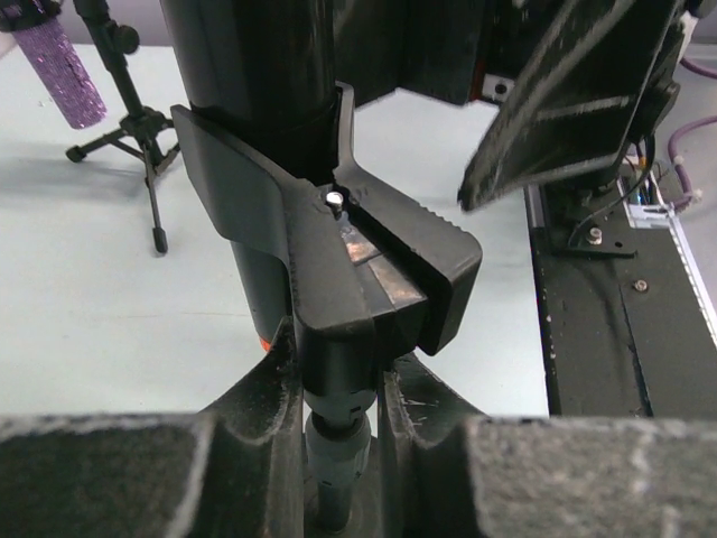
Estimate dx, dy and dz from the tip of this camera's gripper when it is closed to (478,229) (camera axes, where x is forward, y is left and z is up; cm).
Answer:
(29.0, -11.2, 5.5)

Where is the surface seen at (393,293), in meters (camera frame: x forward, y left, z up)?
(0.091, -0.007, -0.005)

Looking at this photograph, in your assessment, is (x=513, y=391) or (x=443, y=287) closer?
(x=443, y=287)

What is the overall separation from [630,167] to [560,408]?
279mm

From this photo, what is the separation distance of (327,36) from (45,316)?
1.258ft

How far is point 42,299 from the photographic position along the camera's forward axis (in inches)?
15.82

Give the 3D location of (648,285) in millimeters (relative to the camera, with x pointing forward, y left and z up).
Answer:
(386, -232, -13)

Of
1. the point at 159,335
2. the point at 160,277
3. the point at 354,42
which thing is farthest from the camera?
the point at 160,277

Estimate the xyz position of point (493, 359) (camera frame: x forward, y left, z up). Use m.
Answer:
(0.356, -0.099, -0.066)

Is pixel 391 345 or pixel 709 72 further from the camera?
pixel 709 72

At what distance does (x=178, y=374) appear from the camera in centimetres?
35.4

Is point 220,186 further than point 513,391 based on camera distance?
No

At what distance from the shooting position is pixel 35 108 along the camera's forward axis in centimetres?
59.1

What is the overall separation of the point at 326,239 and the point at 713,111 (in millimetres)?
627

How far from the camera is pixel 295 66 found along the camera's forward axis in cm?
11.1

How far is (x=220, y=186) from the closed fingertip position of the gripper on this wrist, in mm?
58

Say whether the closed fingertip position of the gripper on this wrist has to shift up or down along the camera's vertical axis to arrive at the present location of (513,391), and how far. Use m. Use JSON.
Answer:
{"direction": "down", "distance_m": 0.067}

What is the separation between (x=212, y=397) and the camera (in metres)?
0.342

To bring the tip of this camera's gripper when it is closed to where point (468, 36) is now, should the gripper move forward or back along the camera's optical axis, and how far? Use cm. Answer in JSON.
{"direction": "forward", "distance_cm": 5.6}

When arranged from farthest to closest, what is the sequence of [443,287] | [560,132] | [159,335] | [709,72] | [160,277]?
[709,72], [160,277], [159,335], [560,132], [443,287]

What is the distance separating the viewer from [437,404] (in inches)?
3.27

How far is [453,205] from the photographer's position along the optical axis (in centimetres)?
46.0

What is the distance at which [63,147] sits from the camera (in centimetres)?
53.7

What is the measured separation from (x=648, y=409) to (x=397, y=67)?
10.93 inches

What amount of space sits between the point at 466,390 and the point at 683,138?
0.387m

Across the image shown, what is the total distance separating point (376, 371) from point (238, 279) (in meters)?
0.328

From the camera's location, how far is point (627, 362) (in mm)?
348
